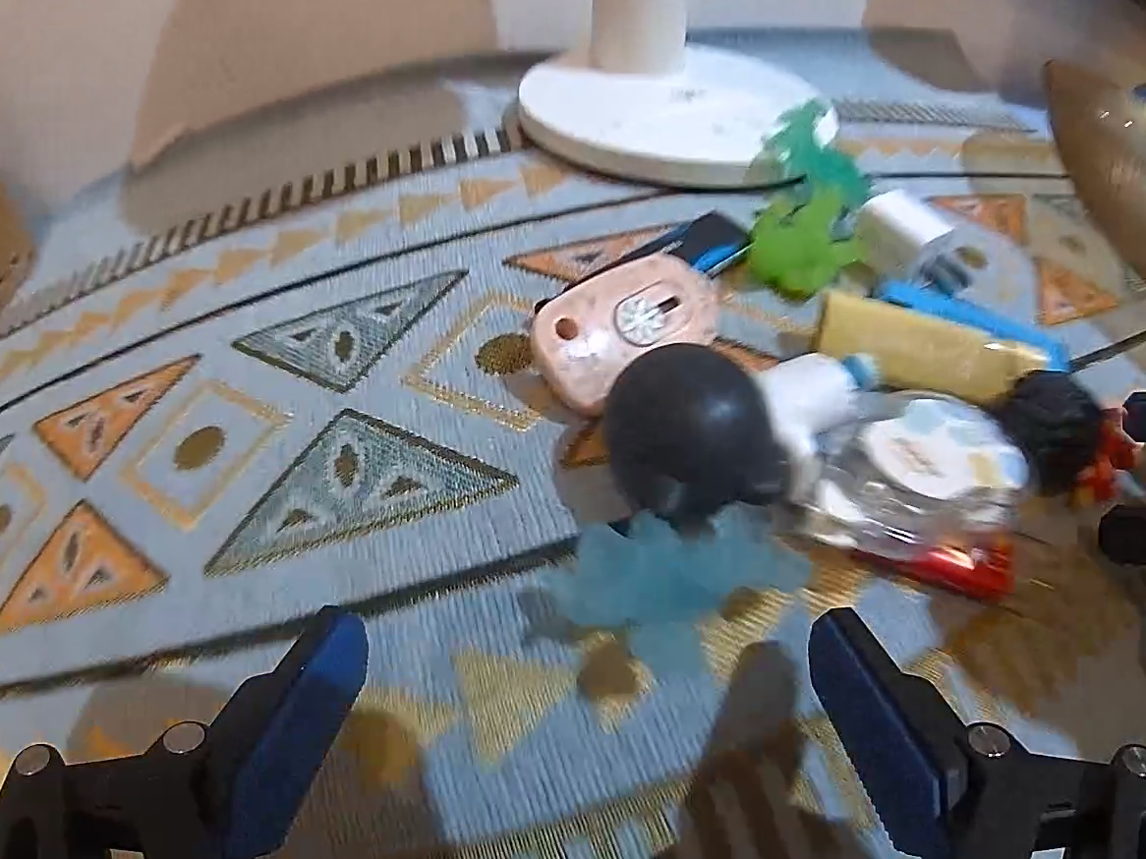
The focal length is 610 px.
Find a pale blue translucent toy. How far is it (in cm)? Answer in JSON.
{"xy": [650, 576], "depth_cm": 11.4}
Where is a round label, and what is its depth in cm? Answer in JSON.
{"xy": [914, 468], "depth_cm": 11.7}
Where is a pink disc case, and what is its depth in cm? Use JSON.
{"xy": [619, 335], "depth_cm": 15.8}
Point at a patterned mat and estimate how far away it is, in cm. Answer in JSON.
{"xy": [247, 429], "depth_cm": 16.0}
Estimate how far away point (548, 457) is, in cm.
15.4
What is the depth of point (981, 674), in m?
0.12
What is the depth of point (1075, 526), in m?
0.14
